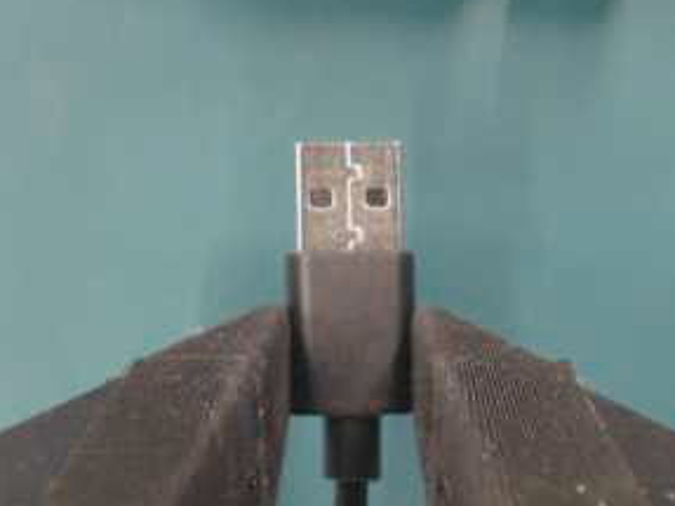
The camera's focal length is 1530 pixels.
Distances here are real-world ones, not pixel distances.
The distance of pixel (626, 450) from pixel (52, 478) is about 0.038 metres.
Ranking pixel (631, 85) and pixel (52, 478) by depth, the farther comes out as pixel (631, 85).
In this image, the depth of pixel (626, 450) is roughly 0.103 metres.
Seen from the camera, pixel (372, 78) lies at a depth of 0.195 metres.
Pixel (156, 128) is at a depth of 0.193 metres.
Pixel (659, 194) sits 0.203 metres from the camera.
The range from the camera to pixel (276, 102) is 0.194 metres.
